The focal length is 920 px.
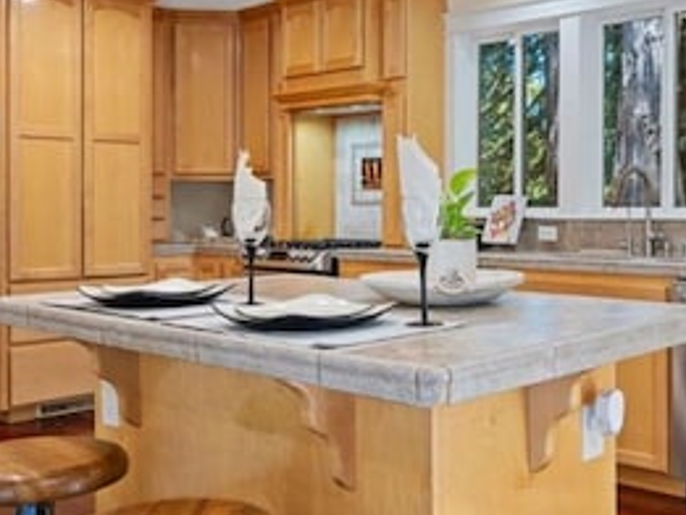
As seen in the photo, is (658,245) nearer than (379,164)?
Yes

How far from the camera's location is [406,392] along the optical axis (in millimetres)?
1357

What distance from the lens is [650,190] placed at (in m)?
4.32

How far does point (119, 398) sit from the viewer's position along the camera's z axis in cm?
251

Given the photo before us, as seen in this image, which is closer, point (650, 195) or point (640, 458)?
point (640, 458)

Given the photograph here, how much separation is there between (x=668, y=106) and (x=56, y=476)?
10.8 feet

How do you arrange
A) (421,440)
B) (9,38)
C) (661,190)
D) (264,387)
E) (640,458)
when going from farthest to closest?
(9,38), (661,190), (640,458), (264,387), (421,440)

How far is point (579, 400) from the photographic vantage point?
1983 mm

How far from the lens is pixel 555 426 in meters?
1.91

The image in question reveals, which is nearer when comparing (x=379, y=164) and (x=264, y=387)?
(x=264, y=387)

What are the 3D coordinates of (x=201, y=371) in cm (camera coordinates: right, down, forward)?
(-32, 26, 228)

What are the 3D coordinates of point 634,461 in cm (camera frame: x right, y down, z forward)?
(119, 84, 367)

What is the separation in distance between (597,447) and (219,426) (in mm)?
870

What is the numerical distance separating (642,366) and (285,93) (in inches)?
115

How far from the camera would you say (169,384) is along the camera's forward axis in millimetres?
2386

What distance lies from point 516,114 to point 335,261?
1.28 m

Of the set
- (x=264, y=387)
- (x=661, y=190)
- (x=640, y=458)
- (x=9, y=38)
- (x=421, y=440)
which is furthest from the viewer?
(x=9, y=38)

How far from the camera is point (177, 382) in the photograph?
236 centimetres

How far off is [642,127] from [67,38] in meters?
3.19

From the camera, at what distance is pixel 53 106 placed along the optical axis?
5.38 meters

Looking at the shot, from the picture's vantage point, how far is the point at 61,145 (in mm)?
5433

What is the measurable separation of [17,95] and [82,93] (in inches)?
14.1

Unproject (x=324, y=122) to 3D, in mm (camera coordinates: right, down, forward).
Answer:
(-95, -840, 5788)
